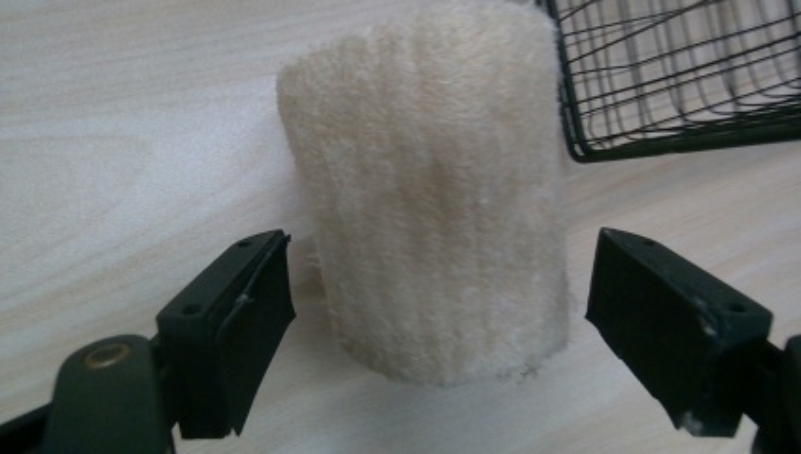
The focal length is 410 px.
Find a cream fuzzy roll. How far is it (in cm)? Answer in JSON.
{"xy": [429, 190], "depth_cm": 7.8}
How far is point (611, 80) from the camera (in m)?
0.151
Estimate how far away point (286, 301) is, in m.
0.095
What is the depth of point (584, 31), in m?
0.147
